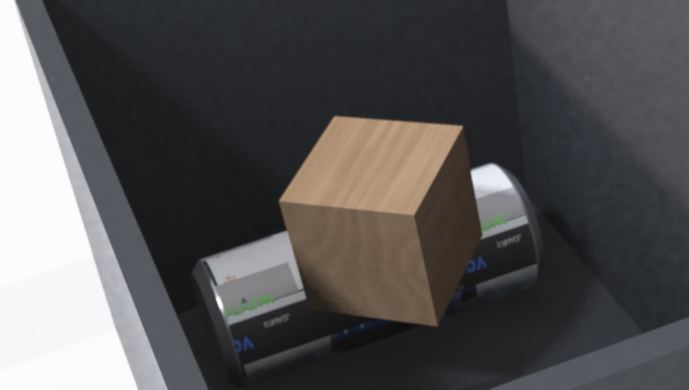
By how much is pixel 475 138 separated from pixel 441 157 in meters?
0.128

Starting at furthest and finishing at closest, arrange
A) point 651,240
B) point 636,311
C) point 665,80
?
1. point 636,311
2. point 651,240
3. point 665,80

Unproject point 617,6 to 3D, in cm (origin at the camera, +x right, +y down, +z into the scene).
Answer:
(9.4, -6.5, 52.6)

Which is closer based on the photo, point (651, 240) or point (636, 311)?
point (651, 240)

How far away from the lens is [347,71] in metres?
0.624

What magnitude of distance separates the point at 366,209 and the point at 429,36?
131 mm

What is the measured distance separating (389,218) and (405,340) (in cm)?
11.3

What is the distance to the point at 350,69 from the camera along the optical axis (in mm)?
624

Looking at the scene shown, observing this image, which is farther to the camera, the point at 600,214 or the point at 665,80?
the point at 600,214

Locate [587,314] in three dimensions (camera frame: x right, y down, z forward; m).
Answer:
(0.098, 0.048, 0.616)

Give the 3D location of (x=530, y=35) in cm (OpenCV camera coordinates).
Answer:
(7.5, -6.4, 61.7)

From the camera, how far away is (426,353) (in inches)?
24.07

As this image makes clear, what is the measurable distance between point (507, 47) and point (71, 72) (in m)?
0.217

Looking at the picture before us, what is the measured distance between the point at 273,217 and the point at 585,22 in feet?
0.541

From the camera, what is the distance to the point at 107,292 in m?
0.589

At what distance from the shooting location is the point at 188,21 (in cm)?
58.9

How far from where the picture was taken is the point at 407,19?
2.037 feet

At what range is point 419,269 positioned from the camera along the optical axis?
1.736 ft

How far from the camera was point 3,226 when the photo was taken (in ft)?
2.426

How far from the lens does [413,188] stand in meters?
0.526

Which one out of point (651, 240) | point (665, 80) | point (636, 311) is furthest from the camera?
point (636, 311)

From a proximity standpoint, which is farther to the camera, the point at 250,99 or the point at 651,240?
the point at 250,99

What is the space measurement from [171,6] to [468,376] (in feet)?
0.600
